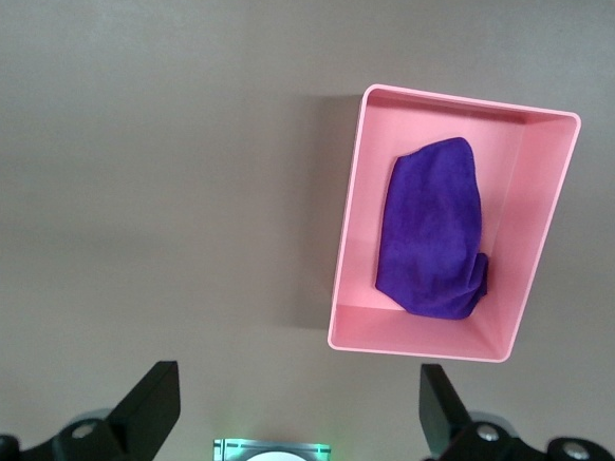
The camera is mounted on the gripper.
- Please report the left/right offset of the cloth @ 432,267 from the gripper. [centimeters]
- It comes to 15.7 centimeters to the right.
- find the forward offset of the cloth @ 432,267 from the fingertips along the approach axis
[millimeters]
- 405 millimeters forward.
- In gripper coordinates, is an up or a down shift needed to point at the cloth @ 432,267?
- It's down.
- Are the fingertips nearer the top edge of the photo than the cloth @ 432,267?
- No.
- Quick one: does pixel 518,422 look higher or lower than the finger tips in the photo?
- Pixel 518,422 is lower in the photo.
